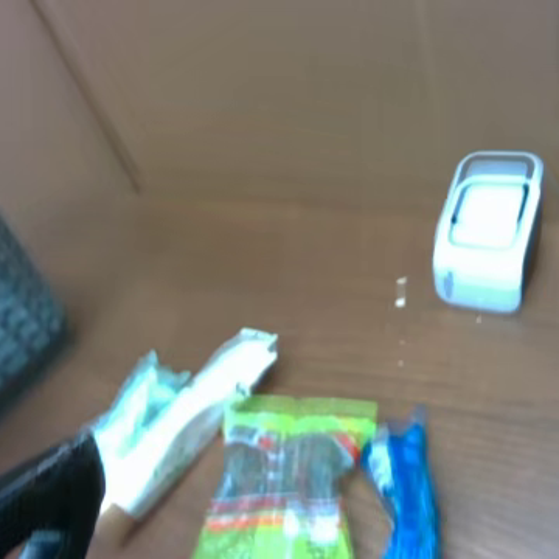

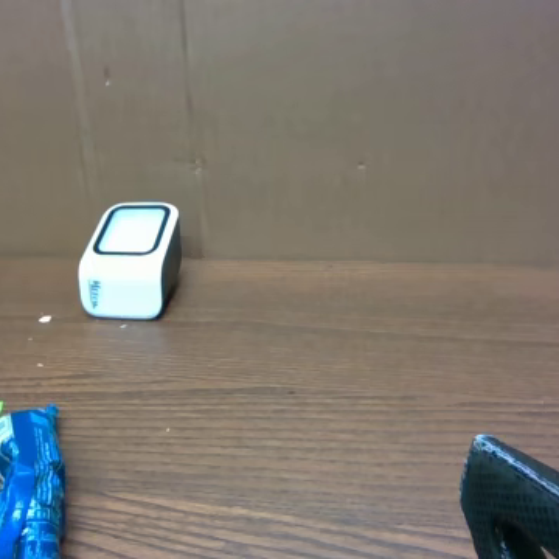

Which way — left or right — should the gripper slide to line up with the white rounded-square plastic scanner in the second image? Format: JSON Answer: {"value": "left"}
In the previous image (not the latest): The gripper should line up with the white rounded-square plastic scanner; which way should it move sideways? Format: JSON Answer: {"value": "right"}
